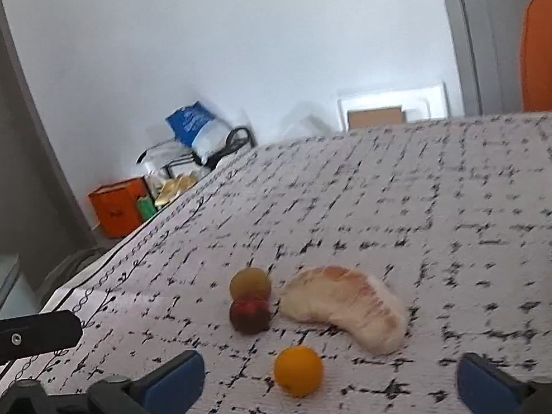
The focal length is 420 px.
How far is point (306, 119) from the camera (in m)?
1.831
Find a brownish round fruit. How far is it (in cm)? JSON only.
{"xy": [250, 283], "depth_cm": 26.5}
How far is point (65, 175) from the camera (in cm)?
241.7
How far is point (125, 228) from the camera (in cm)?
236.6
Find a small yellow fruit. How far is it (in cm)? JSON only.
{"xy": [296, 366], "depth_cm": 19.4}
